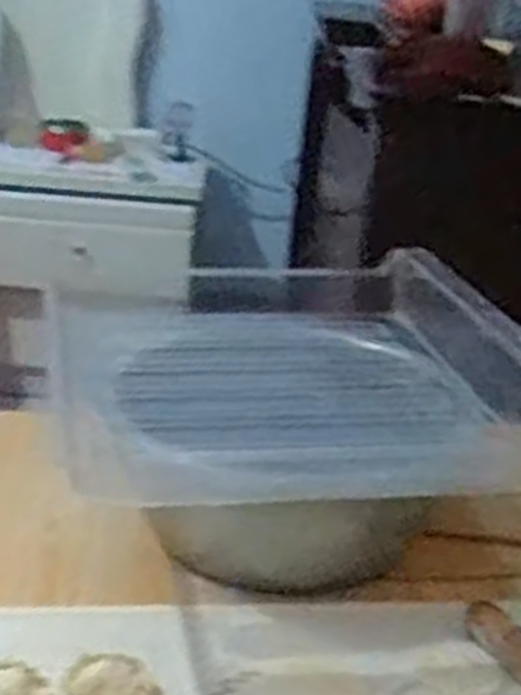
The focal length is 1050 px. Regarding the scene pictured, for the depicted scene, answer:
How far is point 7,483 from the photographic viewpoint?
2.942 ft

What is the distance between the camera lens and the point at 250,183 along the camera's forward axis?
231.8 cm

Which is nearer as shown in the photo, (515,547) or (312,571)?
(312,571)

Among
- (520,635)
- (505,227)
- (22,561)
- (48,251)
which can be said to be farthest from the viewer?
(48,251)

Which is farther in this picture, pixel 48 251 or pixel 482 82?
pixel 48 251

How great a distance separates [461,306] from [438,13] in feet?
2.899

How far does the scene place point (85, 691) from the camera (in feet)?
2.150

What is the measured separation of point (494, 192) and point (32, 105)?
4.701ft

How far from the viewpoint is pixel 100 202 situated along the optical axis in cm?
200.9

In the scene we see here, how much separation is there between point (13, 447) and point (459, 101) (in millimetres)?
603

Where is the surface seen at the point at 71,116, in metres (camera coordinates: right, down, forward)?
(-0.425, -0.521, 2.348)

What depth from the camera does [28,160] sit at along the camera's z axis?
2096mm

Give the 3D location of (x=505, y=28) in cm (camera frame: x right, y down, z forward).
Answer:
(34.6, -45.2, 150.4)

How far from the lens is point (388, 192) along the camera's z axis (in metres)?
1.289

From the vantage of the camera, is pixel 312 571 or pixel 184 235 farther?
pixel 184 235

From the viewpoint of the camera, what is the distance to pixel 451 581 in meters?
0.819

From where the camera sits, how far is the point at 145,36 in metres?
2.278

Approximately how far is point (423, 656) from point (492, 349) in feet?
0.818

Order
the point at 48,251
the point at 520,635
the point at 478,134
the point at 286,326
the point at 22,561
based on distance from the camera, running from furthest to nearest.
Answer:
1. the point at 48,251
2. the point at 478,134
3. the point at 286,326
4. the point at 22,561
5. the point at 520,635

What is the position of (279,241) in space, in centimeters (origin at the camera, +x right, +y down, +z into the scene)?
(4.1, -23.6, 234.9)

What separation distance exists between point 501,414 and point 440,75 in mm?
516

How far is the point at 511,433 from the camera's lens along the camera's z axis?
2.415 feet

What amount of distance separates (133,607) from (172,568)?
0.176 ft
